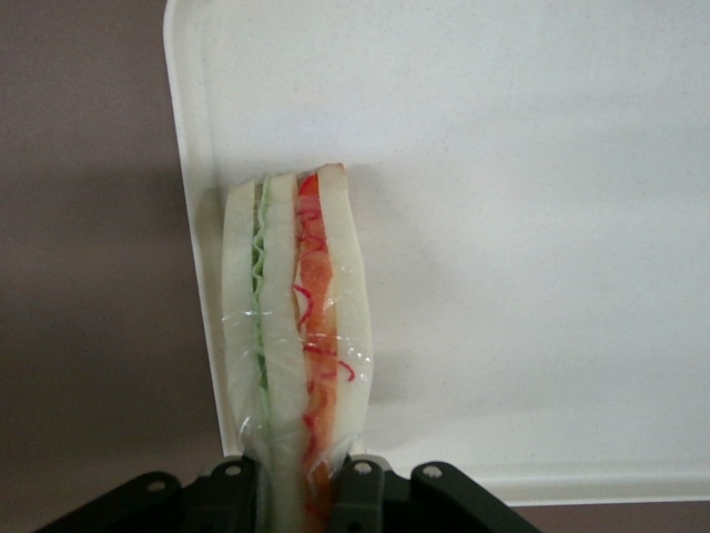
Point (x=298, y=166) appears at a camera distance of 8in.
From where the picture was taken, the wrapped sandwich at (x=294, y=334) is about 6in away.
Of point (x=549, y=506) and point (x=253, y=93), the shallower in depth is point (x=253, y=93).
